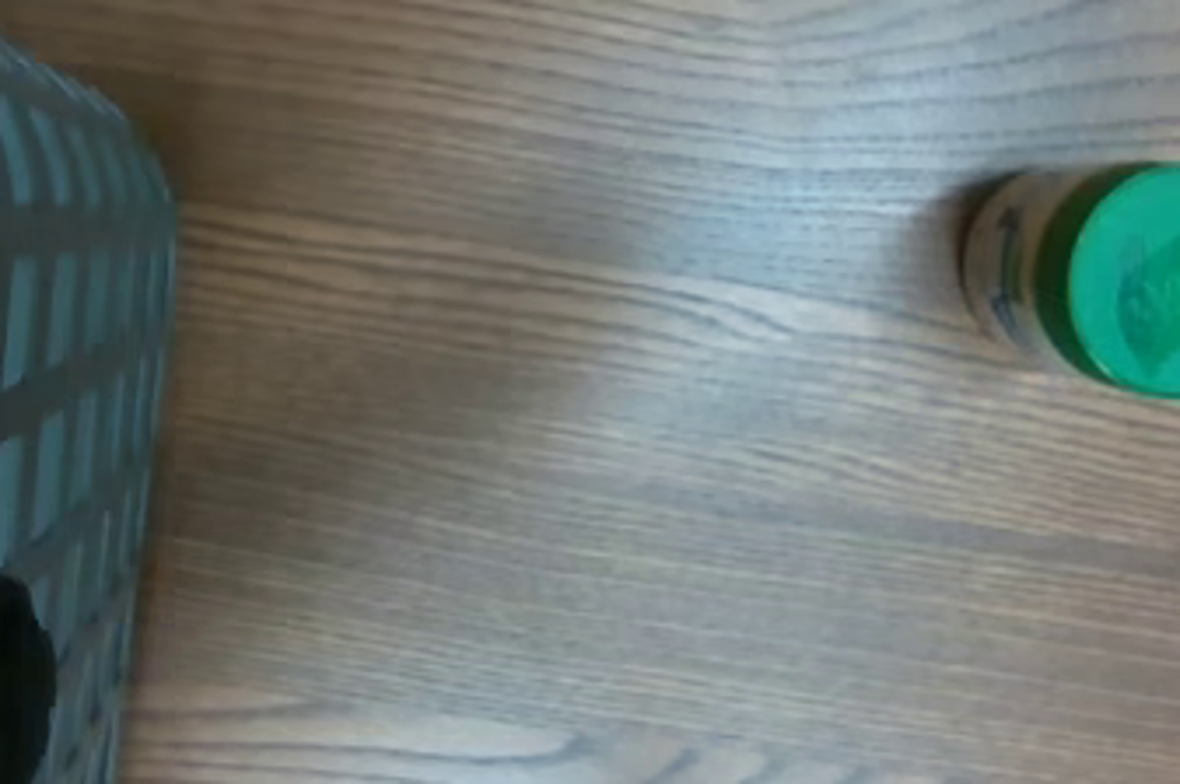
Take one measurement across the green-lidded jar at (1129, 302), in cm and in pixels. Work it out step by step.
Actual size ≈ 6.1 cm
Endpoints: (1129, 166), (1129, 390)
Size in the image = 390 - 166 = 224 px
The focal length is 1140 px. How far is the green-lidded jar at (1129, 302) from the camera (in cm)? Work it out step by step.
Distance from the camera = focal length · actual size / size in the image = 1140 · 6.1 / 224 = 31.0 cm
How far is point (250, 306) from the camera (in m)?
0.379
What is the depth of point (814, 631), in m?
0.396
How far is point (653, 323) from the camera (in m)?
0.387
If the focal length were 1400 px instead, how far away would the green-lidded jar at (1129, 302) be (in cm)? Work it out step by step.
Distance from the camera = focal length · actual size / size in the image = 1400 · 6.1 / 224 = 38.1 cm
